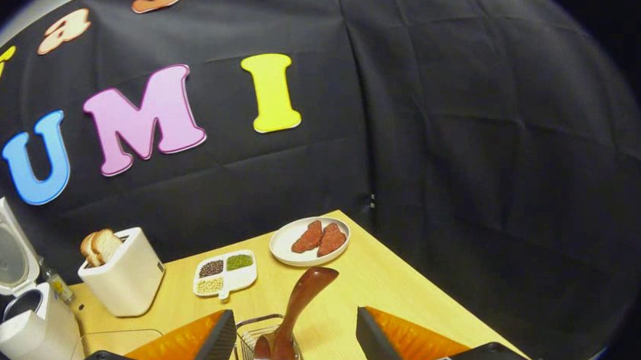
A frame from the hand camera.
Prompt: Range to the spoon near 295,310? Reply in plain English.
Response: In camera coordinates, the spoon near 295,310 has a depth of 22.2 cm.

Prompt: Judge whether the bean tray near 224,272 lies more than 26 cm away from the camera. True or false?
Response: true

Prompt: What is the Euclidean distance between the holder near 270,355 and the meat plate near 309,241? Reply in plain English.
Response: The real-world distance between the holder near 270,355 and the meat plate near 309,241 is approximately 37.2 cm.

